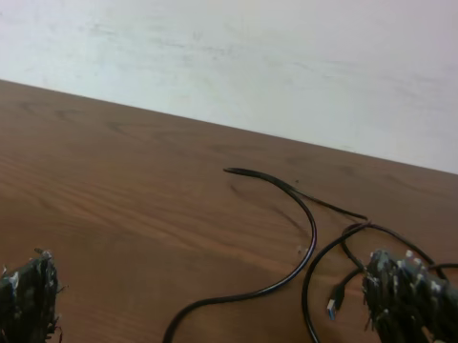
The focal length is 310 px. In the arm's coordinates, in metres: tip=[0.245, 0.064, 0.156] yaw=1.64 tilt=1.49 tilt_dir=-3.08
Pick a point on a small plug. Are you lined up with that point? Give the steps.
Small plug: at (333, 306)
Going straight down, the gripper lands: below the picture
Error right in the picture ≈ 0.134 m
Error up in the picture ≈ 0.122 m
Picture right, in the arm's axes = (cos(yaw), sin(yaw)) = (cos(1.64), sin(1.64)) = (-0.069, 0.998)
Picture up, in the arm's axes = (-sin(yaw), cos(yaw)) = (-0.998, -0.069)
Move = error right * picture right + error up * picture up = 0.134 * (-0.069, 0.998) + 0.122 * (-0.998, -0.069) = (-0.131, 0.125) m
New position = tip + move = (0.245, 0.064) + (-0.131, 0.125) = (0.114, 0.189) m
Distance to move = sqrt((-0.131)^2 + 0.125^2) = 0.181 m
Lined up (within 0.02 m)? 0.181 >= 0.02, so no
